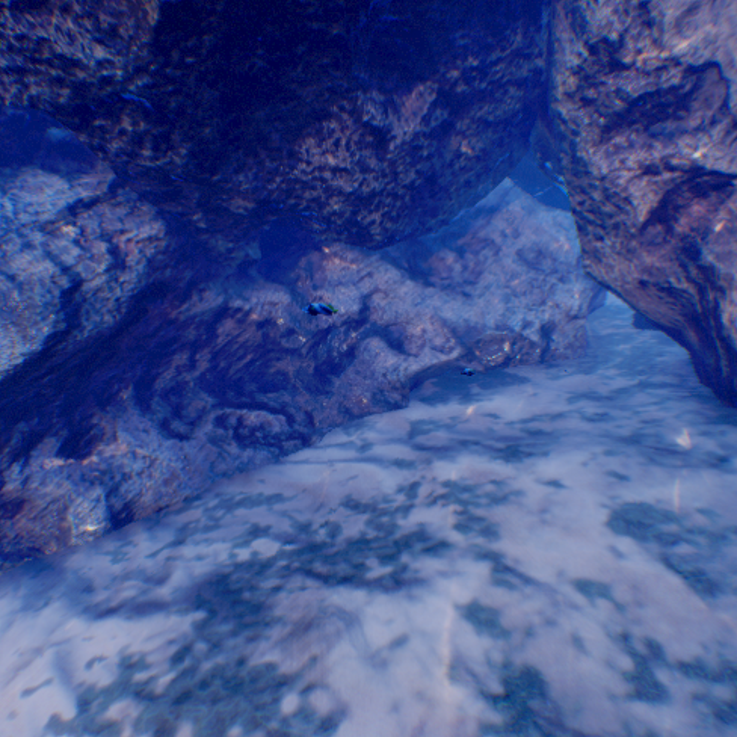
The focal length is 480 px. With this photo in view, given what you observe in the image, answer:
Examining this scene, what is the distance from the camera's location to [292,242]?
6.29 meters

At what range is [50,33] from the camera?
9.60 feet

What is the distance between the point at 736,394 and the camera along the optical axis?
4438 mm

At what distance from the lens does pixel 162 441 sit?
504 centimetres

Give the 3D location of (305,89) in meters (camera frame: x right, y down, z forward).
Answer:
(-0.54, -2.30, 4.02)

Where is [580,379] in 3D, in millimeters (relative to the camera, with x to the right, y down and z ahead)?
(2412, 140, 5805)

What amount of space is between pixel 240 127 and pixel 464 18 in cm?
216

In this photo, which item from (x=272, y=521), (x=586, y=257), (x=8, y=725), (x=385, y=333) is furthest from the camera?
(x=385, y=333)

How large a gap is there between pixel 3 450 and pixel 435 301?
524 cm

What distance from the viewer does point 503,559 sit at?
10.4 feet

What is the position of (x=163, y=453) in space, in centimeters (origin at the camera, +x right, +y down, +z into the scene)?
(-219, 91, 495)

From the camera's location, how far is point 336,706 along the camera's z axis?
2.42 metres

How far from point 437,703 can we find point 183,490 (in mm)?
3332

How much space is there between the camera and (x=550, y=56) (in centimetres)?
462

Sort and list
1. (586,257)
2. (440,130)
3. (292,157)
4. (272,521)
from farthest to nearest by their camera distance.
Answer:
(586,257), (440,130), (292,157), (272,521)

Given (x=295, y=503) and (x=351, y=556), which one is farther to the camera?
(x=295, y=503)

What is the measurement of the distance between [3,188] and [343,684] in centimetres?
494

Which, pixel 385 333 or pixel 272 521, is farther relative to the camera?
pixel 385 333

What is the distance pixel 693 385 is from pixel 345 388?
148 inches

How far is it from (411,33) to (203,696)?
517cm

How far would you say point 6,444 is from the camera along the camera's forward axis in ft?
13.6

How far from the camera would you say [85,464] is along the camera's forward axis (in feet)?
15.1

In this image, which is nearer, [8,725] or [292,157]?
[8,725]
